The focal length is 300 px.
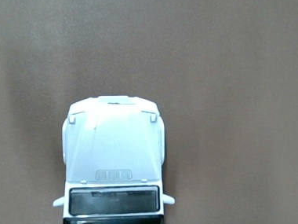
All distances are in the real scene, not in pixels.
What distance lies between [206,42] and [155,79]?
0.035m

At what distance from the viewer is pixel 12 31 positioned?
0.543 feet

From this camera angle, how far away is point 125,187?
14.4 cm

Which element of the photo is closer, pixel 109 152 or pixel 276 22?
pixel 109 152

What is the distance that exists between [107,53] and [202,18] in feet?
0.189

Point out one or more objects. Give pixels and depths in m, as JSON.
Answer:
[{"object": "white jeep toy", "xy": [114, 162], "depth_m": 0.147}]

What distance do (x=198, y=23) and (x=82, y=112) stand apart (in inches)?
3.25

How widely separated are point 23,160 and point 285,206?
0.522ft

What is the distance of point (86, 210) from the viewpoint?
0.135 m

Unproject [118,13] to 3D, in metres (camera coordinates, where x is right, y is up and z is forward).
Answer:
(-0.017, 0.054, 0.171)

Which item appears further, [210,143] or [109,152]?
[210,143]

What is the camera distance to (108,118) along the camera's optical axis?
0.151m

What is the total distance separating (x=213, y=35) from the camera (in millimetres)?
177

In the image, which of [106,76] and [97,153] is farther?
[106,76]

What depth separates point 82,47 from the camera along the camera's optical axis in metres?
0.170

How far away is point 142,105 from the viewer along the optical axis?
15.8 cm

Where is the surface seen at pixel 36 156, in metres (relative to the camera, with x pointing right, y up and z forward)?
(-0.064, -0.025, 0.169)

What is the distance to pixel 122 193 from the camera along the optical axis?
142 millimetres
